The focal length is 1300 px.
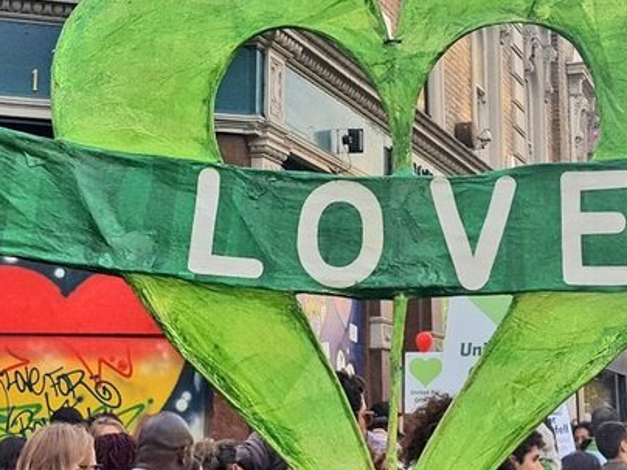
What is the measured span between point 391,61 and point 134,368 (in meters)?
7.45

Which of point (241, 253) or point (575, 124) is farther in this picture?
point (575, 124)

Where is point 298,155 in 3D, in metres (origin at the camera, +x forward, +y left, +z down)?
(12.58, 0.14, -0.77)

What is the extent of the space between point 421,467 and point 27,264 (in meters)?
7.62

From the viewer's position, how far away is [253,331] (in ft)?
13.2

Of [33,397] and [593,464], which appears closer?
[593,464]

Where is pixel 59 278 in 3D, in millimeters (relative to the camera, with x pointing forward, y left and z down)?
(11160, 2161, 369)

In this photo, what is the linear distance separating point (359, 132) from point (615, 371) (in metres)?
15.3

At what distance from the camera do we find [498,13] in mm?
4059

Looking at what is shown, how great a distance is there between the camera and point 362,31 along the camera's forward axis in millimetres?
4204

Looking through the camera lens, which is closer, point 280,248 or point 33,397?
point 280,248

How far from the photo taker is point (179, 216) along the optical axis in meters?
4.03

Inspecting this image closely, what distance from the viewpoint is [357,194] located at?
4.06 meters

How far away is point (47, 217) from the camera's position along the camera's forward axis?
401 centimetres

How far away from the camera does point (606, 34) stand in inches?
157

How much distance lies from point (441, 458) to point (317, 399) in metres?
0.42

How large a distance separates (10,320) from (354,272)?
7422 millimetres

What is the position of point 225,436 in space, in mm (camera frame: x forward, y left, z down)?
(11285, 755, 1741)

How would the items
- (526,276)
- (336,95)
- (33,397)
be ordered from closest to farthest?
(526,276), (33,397), (336,95)

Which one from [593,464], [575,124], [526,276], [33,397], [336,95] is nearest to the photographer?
[526,276]

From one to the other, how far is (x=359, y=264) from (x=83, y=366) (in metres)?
7.43

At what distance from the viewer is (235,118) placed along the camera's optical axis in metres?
11.6

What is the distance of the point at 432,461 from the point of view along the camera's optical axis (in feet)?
12.9
